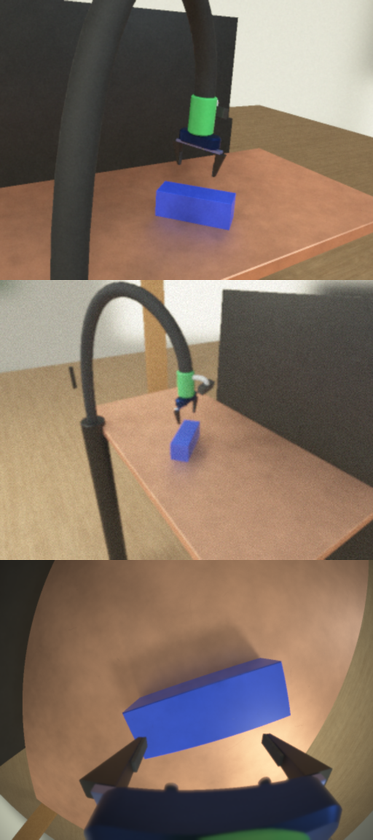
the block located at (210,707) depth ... 15.4 cm
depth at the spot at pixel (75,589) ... 17.9 cm
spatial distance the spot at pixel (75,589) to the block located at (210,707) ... 24.4 cm
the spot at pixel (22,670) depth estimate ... 36.3 cm
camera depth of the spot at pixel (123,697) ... 21.8 cm
